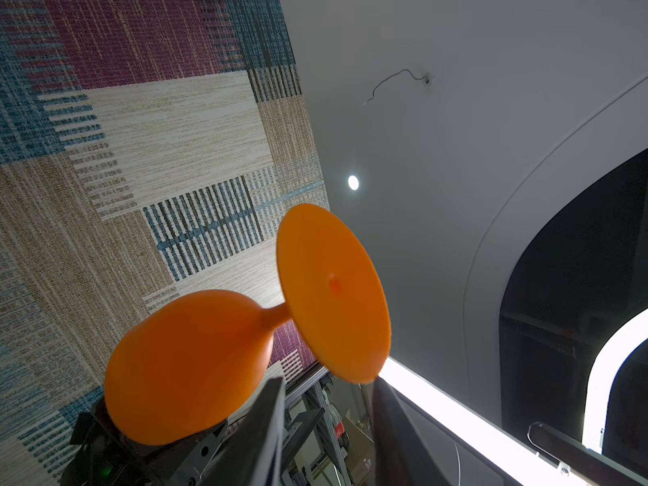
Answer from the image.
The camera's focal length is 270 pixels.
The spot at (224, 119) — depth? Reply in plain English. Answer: Depth: 594 millimetres.
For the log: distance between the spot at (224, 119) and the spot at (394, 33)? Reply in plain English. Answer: The distance is about 1430 millimetres.
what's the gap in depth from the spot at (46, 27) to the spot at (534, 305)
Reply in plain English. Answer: Around 1523 millimetres, I think.
